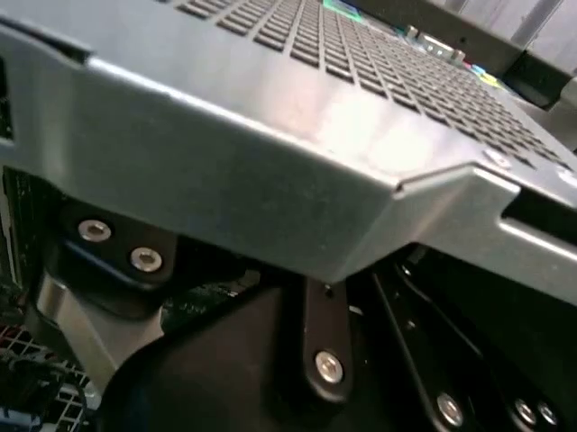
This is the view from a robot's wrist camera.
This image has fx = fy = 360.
Prompt: Given 3.3 inches, is the spot at [213, 40] nearer the camera than that? Yes or no?
Response: Yes

Prompt: Tell me the distance from the viewpoint to the spot at [460, 166]. Report lengths in inches.
Response: 2 inches

Prompt: How far apart, point to point, are the spot at [405, 202] and the spot at [435, 246]? Report lengths in inches.
Response: 1 inch

Prompt: What's nearer the camera in this picture, the spot at [228, 80] or the spot at [435, 246]?
Response: The spot at [228, 80]

Prompt: Would you say the spot at [458, 247] or the spot at [267, 293] is farther from the camera?
Response: The spot at [267, 293]

